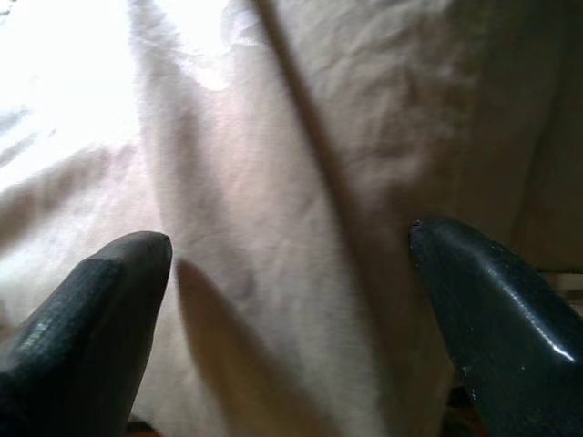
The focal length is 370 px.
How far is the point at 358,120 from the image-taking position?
105mm

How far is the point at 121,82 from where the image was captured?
0.416ft

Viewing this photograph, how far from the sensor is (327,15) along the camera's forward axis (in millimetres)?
109

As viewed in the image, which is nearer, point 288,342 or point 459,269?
point 459,269

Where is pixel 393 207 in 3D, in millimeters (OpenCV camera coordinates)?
(30, -3, 103)

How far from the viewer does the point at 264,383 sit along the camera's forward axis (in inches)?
3.87

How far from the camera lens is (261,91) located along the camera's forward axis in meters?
0.11

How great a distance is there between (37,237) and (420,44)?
0.474 feet

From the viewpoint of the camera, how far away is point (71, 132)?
0.442 ft

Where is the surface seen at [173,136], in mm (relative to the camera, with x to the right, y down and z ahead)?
(-36, -25, 112)

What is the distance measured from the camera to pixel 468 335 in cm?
7.5

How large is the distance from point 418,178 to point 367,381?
0.186 ft

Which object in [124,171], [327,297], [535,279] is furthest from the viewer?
[124,171]

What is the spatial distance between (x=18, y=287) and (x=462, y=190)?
0.15 metres

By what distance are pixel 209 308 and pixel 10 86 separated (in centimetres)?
13.5

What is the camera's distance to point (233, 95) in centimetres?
11.2

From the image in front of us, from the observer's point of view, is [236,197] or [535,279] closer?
[535,279]

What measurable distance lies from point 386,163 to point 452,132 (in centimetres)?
2.1

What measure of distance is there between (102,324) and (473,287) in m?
0.07

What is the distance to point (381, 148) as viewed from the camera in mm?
104

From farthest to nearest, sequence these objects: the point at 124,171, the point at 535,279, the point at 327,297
the point at 124,171, the point at 327,297, the point at 535,279

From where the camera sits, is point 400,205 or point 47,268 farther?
point 47,268

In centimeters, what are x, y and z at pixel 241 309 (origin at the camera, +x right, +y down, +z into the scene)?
(-1.4, 2.6, 10.2)
